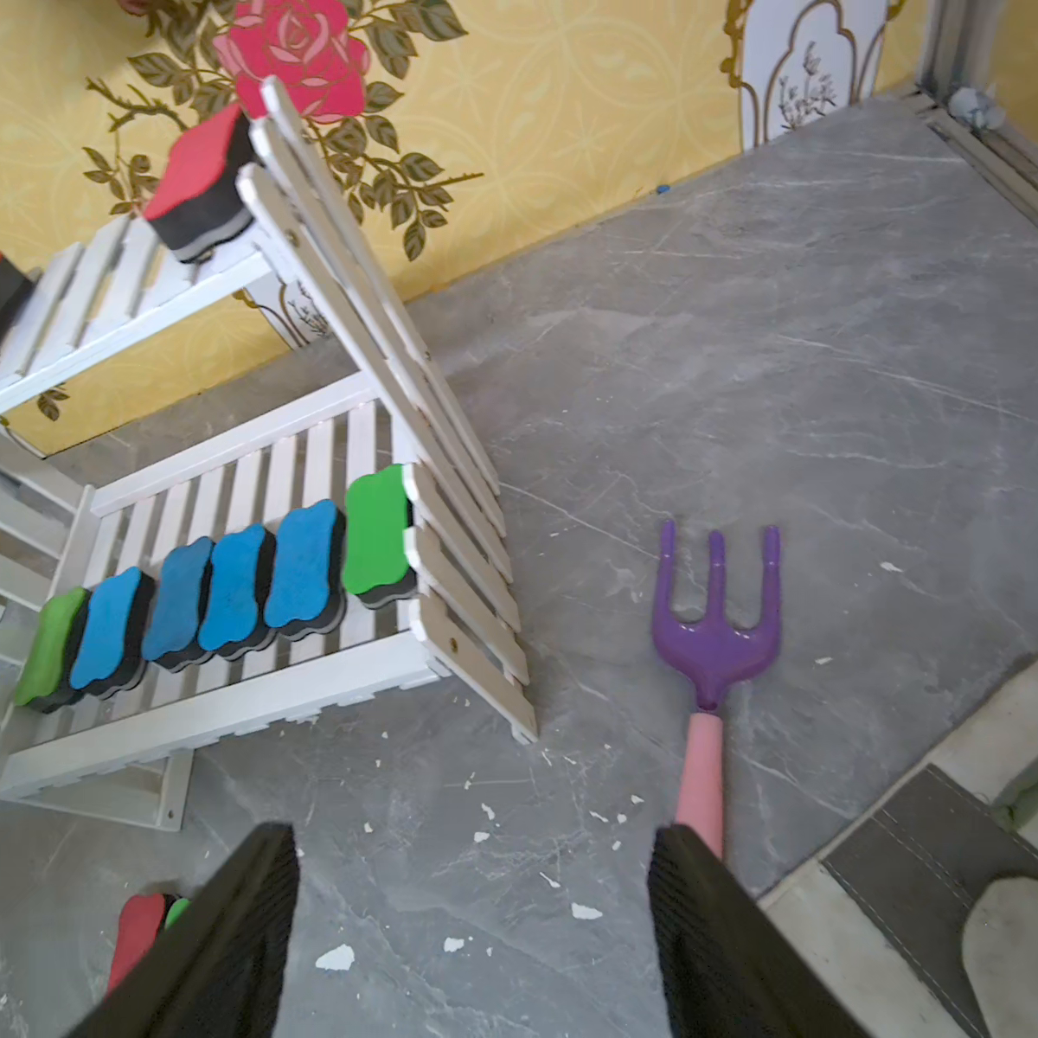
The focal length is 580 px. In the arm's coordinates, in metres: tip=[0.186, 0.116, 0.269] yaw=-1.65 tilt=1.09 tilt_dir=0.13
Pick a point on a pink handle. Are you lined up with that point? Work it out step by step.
Pink handle: pixel (706, 772)
Going straight down, the gripper lands at: (657, 914)
Gap right in the image ≈ 0.038 m
Gap up in the image ≈ 0.058 m
Image right, in the arm's axes = (cos(yaw), sin(yaw)) = (cos(-1.65), sin(-1.65)) = (-0.079, -0.997)
Image up, in the arm's axes = (-sin(yaw), cos(yaw)) = (0.997, -0.079)
Move = gap right * image right + gap up * image up = 0.038 * (-0.079, -0.997) + 0.058 * (0.997, -0.079) = (0.055, -0.042) m
Goal = tip + move = (0.186, 0.116) + (0.055, -0.042) = (0.241, 0.074) m
Length of the move = sqrt(0.055^2 + (-0.042)^2) = 0.069 m
Lined up (within 0.02 m)? 0.069 >= 0.02, so no
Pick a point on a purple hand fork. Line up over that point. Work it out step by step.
Purple hand fork: pixel (717, 654)
Going straight down, the gripper lands at: (657, 914)
Gap right in the image ≈ 0.057 m
Gap up in the image ≈ 0.121 m
Image right, in the arm's axes = (cos(yaw), sin(yaw)) = (cos(-1.65), sin(-1.65)) = (-0.079, -0.997)
Image up, in the arm's axes = (-sin(yaw), cos(yaw)) = (0.997, -0.079)
Move = gap right * image right + gap up * image up = 0.057 * (-0.079, -0.997) + 0.121 * (0.997, -0.079) = (0.116, -0.066) m
Goal = tip + move = (0.186, 0.116) + (0.116, -0.066) = (0.302, 0.050) m
Length of the move = sqrt(0.116^2 + (-0.066)^2) = 0.133 m
Lined up before moving (within 0.02 m)? 0.133 >= 0.02, so no
